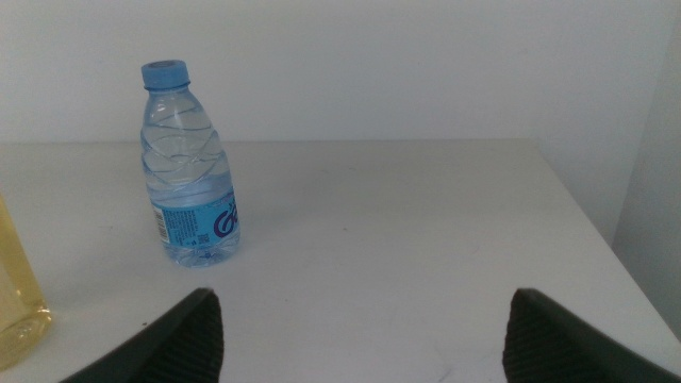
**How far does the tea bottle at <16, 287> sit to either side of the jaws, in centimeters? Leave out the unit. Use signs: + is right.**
-22.0

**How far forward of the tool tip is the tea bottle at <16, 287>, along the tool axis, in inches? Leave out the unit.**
6.9

